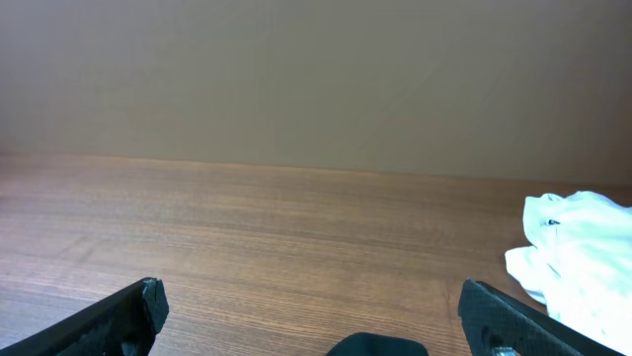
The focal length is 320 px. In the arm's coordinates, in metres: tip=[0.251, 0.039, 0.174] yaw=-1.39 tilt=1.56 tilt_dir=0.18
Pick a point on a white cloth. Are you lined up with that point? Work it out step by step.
White cloth: at (560, 276)
Going straight down, the gripper lands: below the image
Error right in the image ~ 0.240 m
Error up in the image ~ 0.169 m
Image right, in the arm's axes = (cos(yaw), sin(yaw)) = (cos(-1.39), sin(-1.39)) = (0.180, -0.984)
Image up, in the arm's axes = (-sin(yaw), cos(yaw)) = (0.984, 0.180)
Move = error right * image right + error up * image up = 0.240 * (0.180, -0.984) + 0.169 * (0.984, 0.180) = (0.209, -0.206) m
New position = tip + move = (0.251, 0.039) + (0.209, -0.206) = (0.460, -0.167) m
Length of the move = sqrt(0.209**2 + (-0.206)**2) = 0.293 m
Lined up (within 0.02 m)? 0.293 >= 0.02, so no
